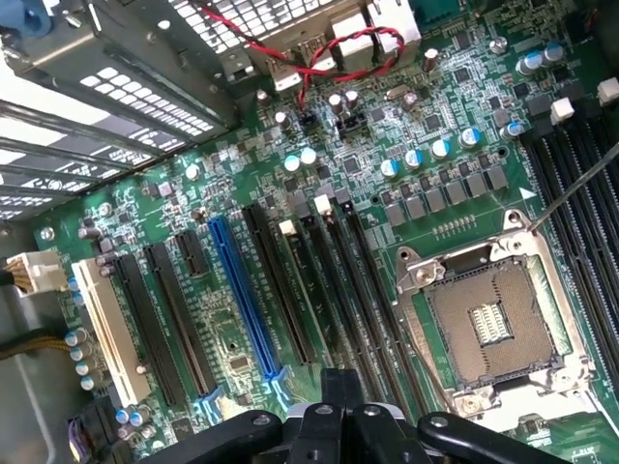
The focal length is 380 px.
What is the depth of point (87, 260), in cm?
21.1
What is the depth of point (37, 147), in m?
0.151
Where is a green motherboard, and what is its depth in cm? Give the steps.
Location: (233, 190)
Edges: (40, 248), (555, 231)
Span in pixels = sqrt((555 - 40)**2 + (248 - 231)**2) = 515 px
Real span ~ 29.0 cm
Depth = focal length * real span / span in pixels = 380 * 29.0 / 515 = 21.4 cm
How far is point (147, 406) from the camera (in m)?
0.226
